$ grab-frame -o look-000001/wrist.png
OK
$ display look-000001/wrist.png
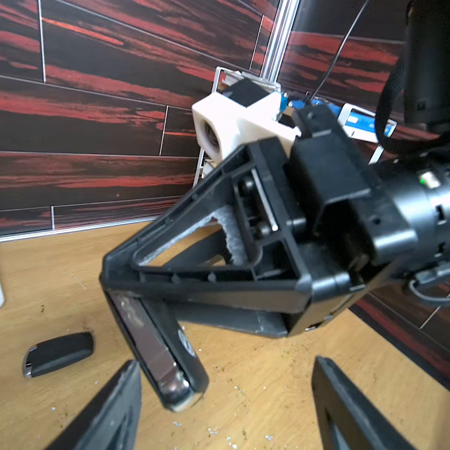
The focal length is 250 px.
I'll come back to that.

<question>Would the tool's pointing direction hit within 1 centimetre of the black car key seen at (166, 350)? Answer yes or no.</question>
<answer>No</answer>
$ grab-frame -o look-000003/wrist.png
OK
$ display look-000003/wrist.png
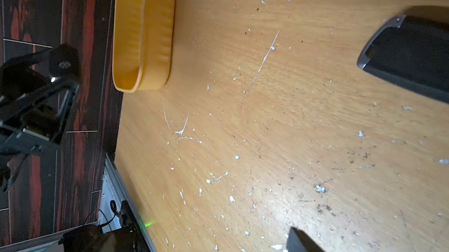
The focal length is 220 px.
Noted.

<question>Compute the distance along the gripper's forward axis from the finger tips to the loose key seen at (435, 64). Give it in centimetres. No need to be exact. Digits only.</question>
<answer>7</answer>
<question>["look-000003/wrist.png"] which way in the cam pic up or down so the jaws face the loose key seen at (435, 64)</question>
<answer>up</answer>
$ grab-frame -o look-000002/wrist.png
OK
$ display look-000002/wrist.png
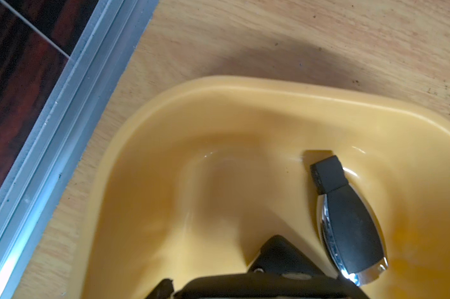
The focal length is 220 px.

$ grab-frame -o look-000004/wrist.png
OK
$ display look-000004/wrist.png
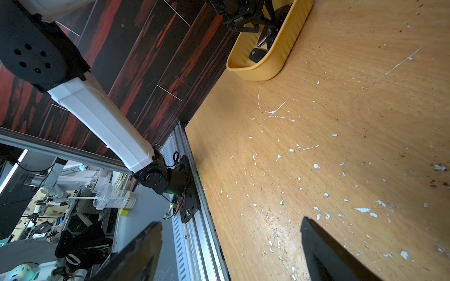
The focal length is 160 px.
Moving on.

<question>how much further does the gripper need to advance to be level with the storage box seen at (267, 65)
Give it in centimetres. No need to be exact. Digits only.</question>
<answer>31</answer>
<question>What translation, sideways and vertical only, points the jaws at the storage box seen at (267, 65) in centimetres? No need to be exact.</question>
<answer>right: 9, then up: 7</answer>
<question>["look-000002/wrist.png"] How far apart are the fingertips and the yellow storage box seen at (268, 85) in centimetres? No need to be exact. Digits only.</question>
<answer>9</answer>
